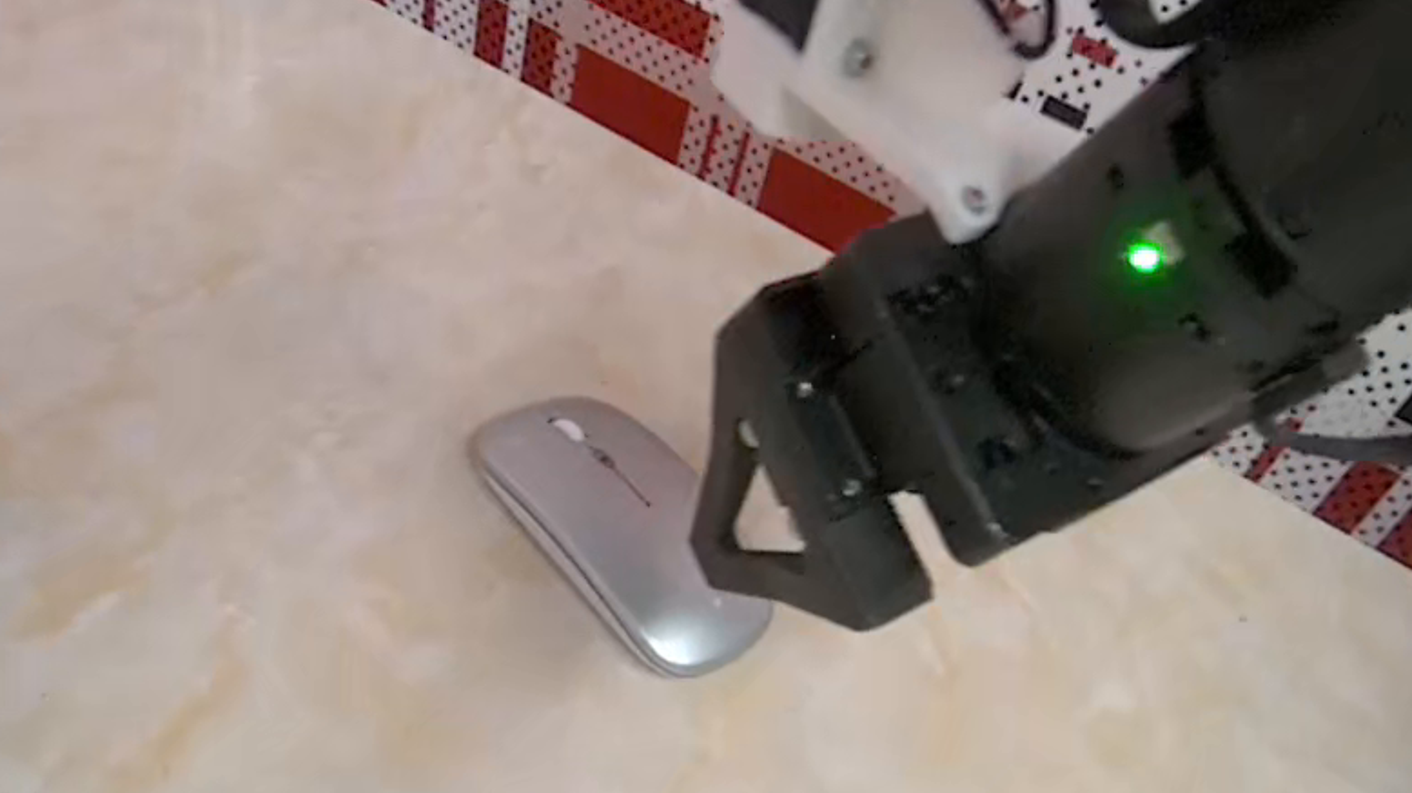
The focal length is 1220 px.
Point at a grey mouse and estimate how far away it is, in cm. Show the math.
Pixel: (592, 481)
Endpoints: (529, 405), (740, 654)
Span in the image = √((740 − 529)² + (654 − 405)²) = 326 px
Real span ≈ 10.5 cm
Distance from the camera = focal length × real span ÷ span in the image = 1220 × 10.5 ÷ 326 = 39.3 cm
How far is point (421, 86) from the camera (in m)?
0.56
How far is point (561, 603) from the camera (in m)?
0.39
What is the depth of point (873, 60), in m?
0.27
